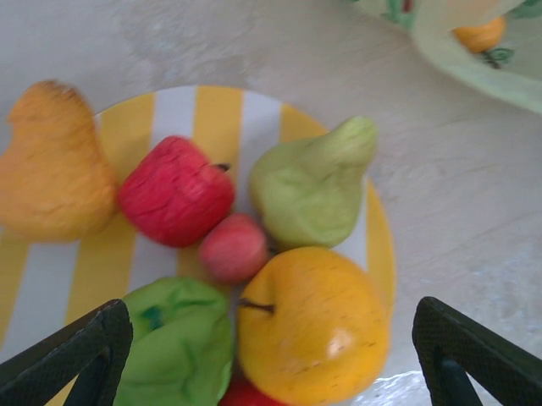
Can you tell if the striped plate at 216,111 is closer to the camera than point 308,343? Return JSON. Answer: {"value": false}
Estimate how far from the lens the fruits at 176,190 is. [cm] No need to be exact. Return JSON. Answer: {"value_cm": 17}
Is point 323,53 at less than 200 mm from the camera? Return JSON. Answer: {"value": false}
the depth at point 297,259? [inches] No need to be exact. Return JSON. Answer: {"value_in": 7}
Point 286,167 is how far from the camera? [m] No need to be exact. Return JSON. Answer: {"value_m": 0.18}
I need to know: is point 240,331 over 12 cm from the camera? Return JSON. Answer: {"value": true}
